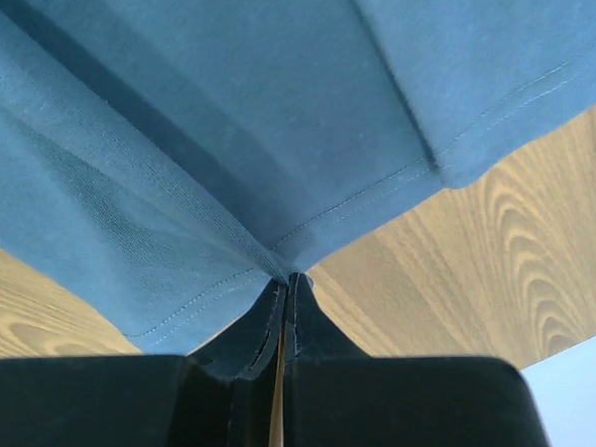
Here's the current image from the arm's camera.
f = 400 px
quick check: the point at (164,340) or the point at (561,310) closer to cam?
Answer: the point at (164,340)
Depth-wise, the point at (218,281) or the point at (425,250): which comes first?
Answer: the point at (218,281)
How far is the point at (560,352) from me, looking through this camera (cm)? A rough figure will do.
Answer: 29 cm
In terms of depth, which comes first from the camera: the point at (455,53) or the point at (113,290)?
Answer: the point at (455,53)
Between the point at (164,340) and the point at (560,352), how far is it (cm)? A rough figure will do.
Answer: 29 cm
How much distance lies between the point at (218,281) and the point at (561,310), point to point (cm)? A rough figure will do.
Answer: 23 cm
